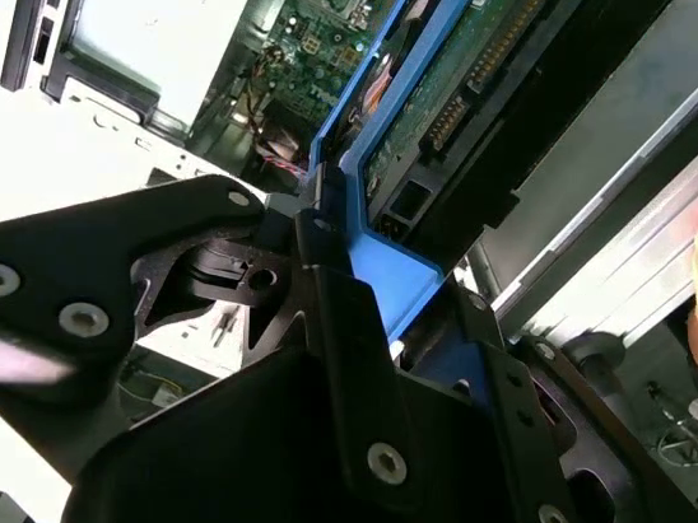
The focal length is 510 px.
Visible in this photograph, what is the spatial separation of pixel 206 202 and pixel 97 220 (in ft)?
0.08

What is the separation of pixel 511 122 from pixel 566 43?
0.02 m

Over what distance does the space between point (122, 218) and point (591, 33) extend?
10.0 centimetres

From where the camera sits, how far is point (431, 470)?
0.08m

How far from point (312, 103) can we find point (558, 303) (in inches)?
13.77

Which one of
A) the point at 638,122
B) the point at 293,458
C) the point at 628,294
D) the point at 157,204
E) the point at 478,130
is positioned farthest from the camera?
the point at 628,294

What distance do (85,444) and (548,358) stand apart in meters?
0.10

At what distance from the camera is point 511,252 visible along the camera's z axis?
0.38 metres

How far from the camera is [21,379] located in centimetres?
6.4

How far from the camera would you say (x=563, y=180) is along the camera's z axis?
370mm

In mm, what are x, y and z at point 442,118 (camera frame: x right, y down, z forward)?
(23, -35, 122)

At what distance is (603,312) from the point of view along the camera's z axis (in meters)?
0.57

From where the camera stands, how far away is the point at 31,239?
2.91 inches

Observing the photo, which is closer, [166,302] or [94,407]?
[94,407]

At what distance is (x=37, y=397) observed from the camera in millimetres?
66

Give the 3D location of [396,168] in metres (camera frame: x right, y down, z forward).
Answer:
(0.013, -0.025, 0.135)

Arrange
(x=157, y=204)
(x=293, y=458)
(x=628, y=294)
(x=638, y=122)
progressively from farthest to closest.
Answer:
(x=628, y=294), (x=638, y=122), (x=157, y=204), (x=293, y=458)

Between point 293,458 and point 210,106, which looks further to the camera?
point 210,106

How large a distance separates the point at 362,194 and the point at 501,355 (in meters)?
0.06

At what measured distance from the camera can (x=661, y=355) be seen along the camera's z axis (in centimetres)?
167.6

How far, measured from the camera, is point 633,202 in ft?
1.00

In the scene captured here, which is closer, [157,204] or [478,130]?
[157,204]

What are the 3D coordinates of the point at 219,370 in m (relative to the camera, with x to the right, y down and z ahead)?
(-0.163, 0.138, 0.636)
